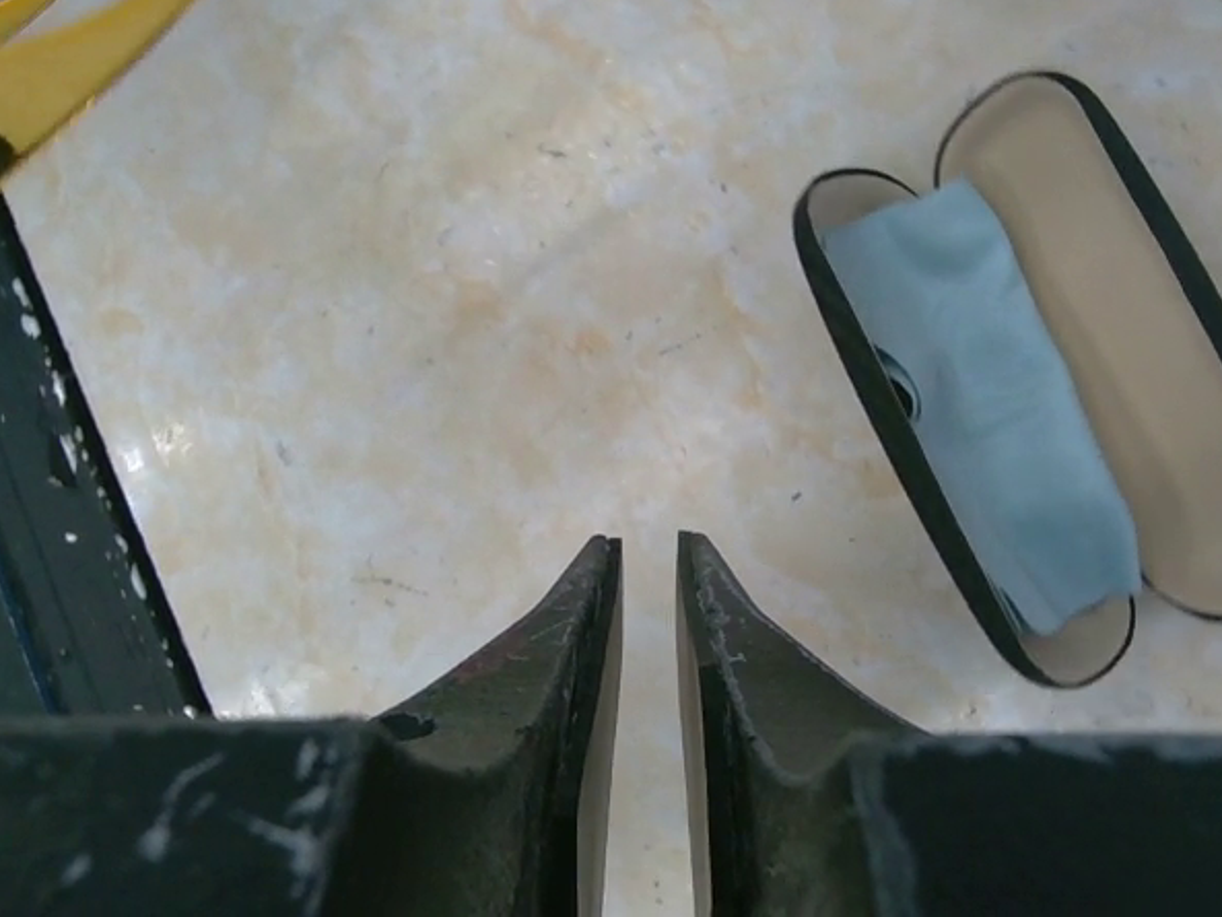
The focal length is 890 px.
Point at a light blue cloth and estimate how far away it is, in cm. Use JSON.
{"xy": [924, 258], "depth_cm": 27.4}
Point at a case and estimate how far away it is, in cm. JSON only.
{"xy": [1155, 380], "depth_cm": 27.0}
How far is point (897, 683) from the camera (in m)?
0.287
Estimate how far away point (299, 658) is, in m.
0.346
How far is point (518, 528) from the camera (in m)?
0.324
